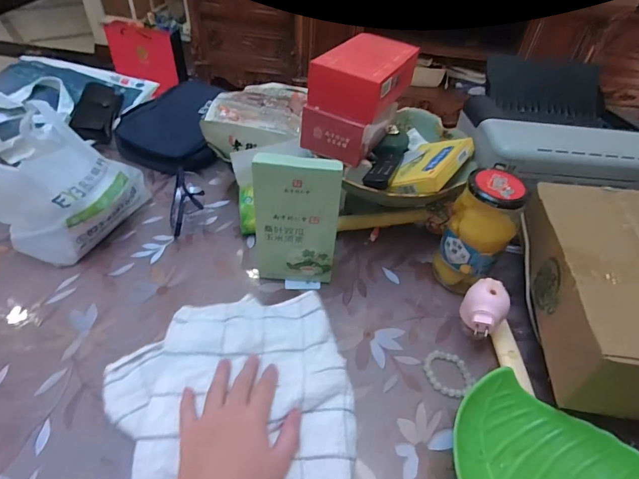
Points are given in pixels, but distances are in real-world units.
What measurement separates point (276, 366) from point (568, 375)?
1.123 ft

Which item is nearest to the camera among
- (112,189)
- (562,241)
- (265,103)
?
(562,241)

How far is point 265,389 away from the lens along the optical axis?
46.7cm

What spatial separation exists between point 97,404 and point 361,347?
32.6cm

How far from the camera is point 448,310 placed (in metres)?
0.599

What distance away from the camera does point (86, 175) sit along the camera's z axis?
2.061 feet

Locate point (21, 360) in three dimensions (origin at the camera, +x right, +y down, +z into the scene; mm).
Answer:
(-365, 149, 511)

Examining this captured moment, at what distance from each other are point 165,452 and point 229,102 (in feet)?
1.827

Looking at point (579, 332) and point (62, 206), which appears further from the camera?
point (62, 206)

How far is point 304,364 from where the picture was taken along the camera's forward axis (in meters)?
0.514

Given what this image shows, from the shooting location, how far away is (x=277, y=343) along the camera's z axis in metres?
0.531

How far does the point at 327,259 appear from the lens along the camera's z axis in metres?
0.586

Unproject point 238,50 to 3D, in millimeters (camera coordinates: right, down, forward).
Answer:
(-389, -911, 1954)

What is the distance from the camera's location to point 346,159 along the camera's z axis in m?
0.605

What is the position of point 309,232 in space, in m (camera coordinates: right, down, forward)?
(-0.013, -0.009, 0.549)

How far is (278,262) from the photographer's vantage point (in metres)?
0.594

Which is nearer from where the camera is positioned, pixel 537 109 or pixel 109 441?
pixel 109 441

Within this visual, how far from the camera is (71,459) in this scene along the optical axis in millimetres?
438

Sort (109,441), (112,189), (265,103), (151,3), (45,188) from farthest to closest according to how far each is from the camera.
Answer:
1. (151,3)
2. (265,103)
3. (112,189)
4. (45,188)
5. (109,441)

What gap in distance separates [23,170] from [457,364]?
2.124 ft

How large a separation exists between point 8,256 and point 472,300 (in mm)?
686

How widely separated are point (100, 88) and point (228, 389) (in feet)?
2.555
